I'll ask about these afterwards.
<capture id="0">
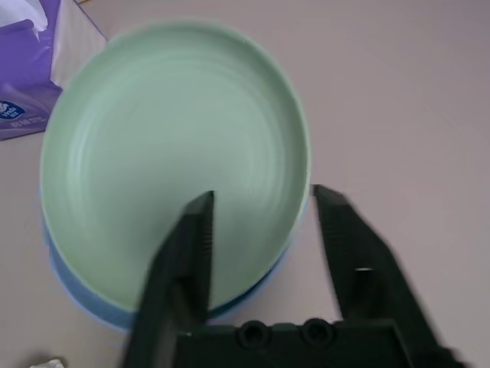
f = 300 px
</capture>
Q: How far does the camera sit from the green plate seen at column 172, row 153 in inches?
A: 8.9
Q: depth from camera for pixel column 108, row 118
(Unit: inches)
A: 9.2
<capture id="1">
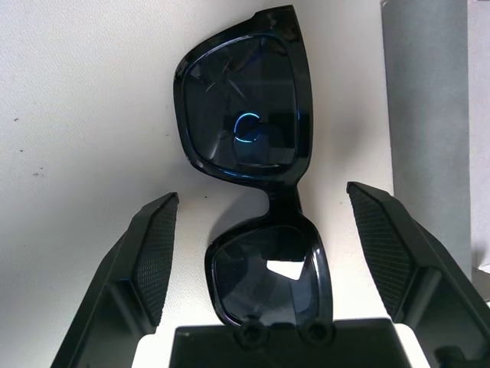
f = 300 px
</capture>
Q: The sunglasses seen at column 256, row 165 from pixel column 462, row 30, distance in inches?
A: 3.9
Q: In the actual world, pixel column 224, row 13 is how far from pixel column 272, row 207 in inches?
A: 3.3
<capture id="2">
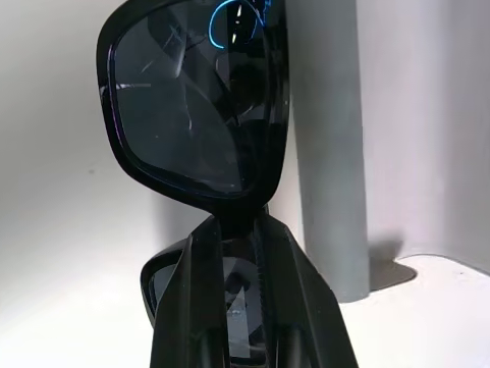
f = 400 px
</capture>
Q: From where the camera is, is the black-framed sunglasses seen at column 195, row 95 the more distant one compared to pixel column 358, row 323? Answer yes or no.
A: no
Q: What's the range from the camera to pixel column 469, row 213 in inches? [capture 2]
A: 8.6
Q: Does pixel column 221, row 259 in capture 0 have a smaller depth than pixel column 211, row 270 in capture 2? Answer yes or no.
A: no
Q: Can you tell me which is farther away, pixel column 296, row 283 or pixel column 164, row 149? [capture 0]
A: pixel column 164, row 149
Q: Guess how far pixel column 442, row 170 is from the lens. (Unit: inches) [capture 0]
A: 7.6
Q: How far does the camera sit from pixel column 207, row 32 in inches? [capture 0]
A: 8.7
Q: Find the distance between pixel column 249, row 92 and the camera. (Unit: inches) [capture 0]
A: 8.5
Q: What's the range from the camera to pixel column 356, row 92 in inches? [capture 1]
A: 5.5
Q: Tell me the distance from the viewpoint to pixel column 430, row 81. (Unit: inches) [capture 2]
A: 8.6
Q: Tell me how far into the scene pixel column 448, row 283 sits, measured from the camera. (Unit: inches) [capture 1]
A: 2.9
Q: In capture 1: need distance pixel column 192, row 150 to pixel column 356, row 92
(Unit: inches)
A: 3.2
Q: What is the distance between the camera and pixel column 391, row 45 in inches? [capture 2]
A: 8.2
